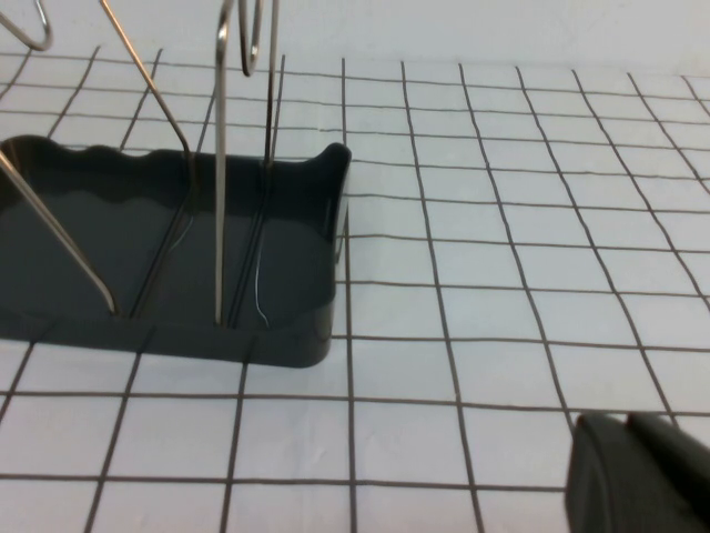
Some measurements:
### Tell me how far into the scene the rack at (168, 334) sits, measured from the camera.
The distance from the camera to the rack at (168, 334) is 30.4 cm.

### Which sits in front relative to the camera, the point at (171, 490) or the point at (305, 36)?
Between the point at (171, 490) and the point at (305, 36), the lens is nearest to the point at (171, 490).

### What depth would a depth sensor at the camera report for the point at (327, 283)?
Relative to the camera, the point at (327, 283) sits at a depth of 35.3 cm.

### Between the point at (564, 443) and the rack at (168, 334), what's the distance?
The distance separating the point at (564, 443) and the rack at (168, 334) is roughly 18.2 cm.

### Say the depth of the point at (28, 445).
The distance between the lens and the point at (28, 445) is 27.3 cm.

